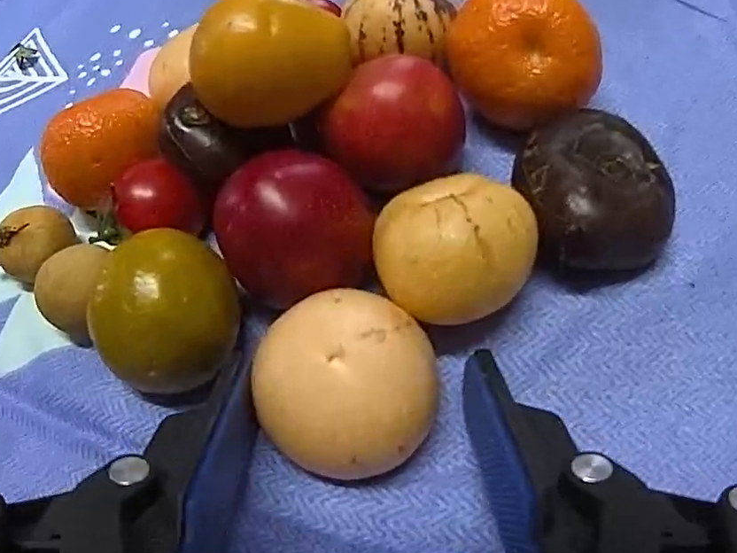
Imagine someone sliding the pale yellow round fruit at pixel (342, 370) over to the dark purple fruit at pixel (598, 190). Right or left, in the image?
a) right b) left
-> a) right
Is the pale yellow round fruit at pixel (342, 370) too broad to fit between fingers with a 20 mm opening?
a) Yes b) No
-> a) Yes
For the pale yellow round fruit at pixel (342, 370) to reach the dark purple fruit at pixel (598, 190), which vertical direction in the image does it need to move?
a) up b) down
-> a) up
